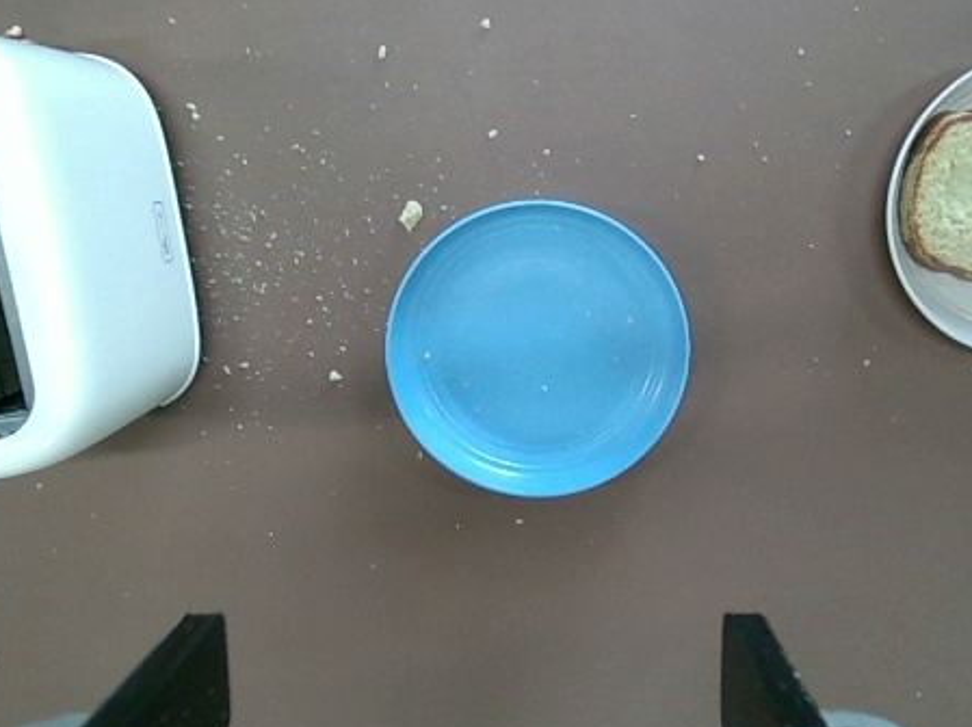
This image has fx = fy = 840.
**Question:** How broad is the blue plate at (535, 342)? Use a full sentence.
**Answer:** The physical width of the blue plate at (535, 342) comes out to 7.8 inches.

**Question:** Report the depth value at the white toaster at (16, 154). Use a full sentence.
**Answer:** The camera depth at the white toaster at (16, 154) is 15.4 inches.

